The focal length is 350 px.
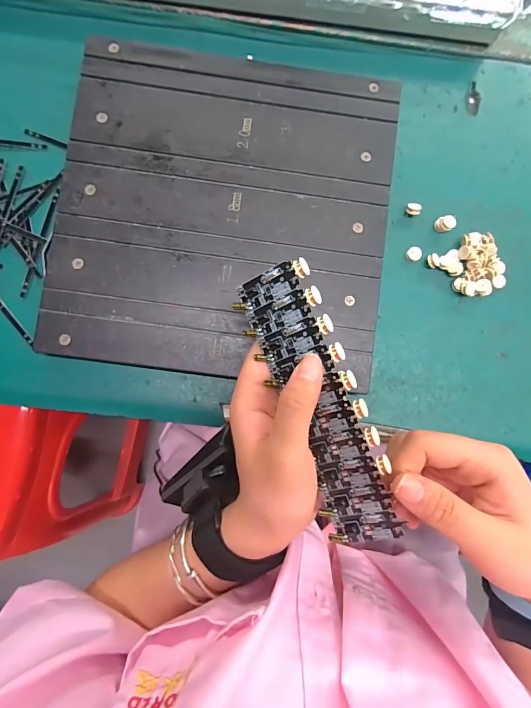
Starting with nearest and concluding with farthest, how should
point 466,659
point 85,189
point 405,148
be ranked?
1. point 466,659
2. point 85,189
3. point 405,148

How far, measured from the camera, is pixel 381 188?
255 millimetres

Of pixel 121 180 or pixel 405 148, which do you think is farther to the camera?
pixel 405 148

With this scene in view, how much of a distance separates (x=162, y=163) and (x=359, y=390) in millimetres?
210

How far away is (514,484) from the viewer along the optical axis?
178 millimetres

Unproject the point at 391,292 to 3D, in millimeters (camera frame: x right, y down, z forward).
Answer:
(95, -46, 265)

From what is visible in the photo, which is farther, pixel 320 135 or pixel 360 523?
pixel 320 135

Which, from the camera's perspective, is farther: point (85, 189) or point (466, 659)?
point (85, 189)

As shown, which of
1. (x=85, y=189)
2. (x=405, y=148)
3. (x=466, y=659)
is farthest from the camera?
(x=405, y=148)

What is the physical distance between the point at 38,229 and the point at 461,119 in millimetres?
330

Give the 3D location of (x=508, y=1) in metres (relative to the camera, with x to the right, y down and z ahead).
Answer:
(0.171, -0.248, 0.250)

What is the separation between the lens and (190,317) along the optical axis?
243 millimetres

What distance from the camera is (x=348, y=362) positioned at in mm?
244

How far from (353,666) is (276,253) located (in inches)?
9.69

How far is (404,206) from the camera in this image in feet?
0.878

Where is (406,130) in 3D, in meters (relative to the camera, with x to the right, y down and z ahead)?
(0.109, -0.172, 0.274)

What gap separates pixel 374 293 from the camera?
249mm

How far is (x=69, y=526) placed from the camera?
0.633 m

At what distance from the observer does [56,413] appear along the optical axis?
1.768 ft

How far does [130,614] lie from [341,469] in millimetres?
188

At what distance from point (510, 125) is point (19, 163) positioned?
1.222ft

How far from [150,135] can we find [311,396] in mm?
216

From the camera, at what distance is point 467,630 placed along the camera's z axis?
0.675 ft
